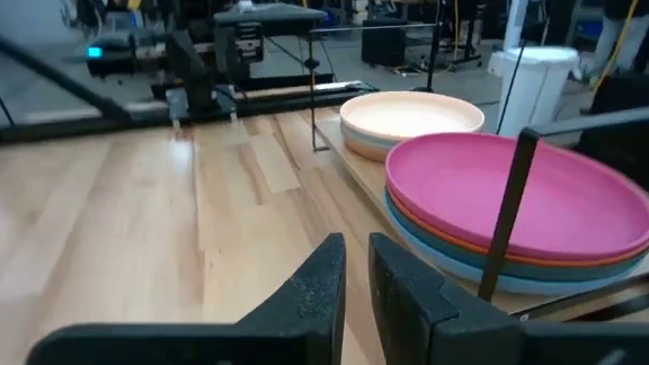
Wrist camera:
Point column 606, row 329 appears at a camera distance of 35 millimeters.
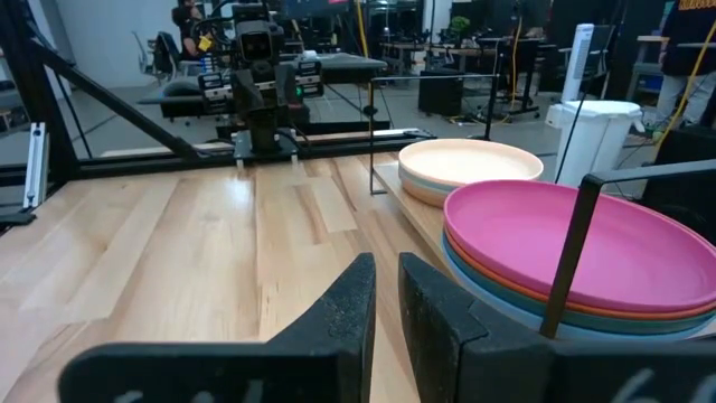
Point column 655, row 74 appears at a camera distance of 3291 millimeters.
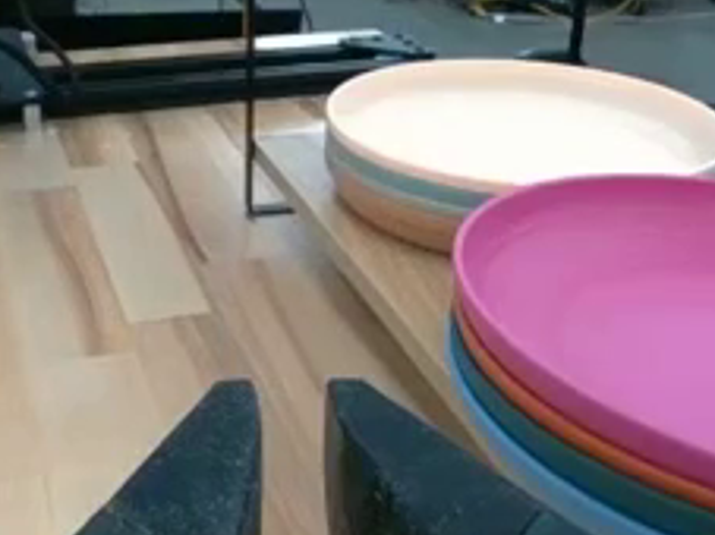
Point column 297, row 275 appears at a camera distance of 520 millimeters.
